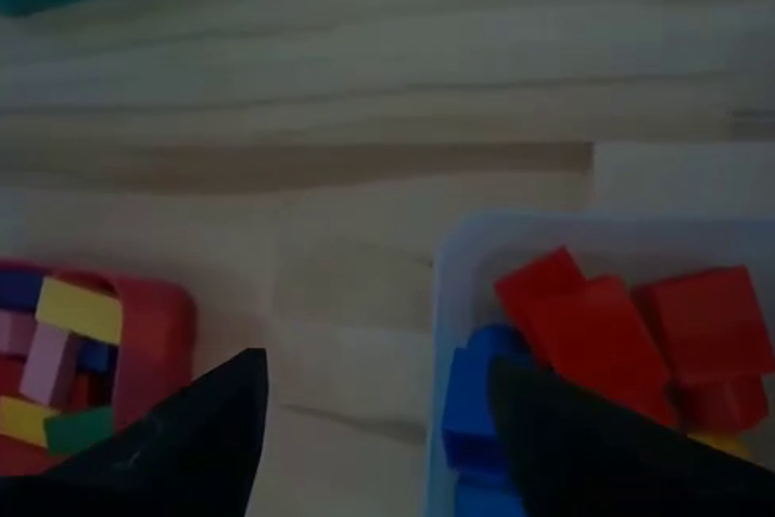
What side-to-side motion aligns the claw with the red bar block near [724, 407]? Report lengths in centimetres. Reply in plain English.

Centering the tool tip on the red bar block near [724, 407] calls for a sideways translation of 12.6 cm to the right.

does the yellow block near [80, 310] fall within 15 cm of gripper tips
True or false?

False.

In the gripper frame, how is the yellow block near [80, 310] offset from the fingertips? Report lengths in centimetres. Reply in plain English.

The hand-frame displacement from the fingertips to the yellow block near [80, 310] is 14.6 cm to the left, 5.5 cm down and 15.4 cm forward.

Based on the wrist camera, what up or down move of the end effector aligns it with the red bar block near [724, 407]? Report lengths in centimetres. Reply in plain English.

On the wrist cam picture, the red bar block near [724, 407] is away from where the fingers aim, vertically, by 5.0 cm down.

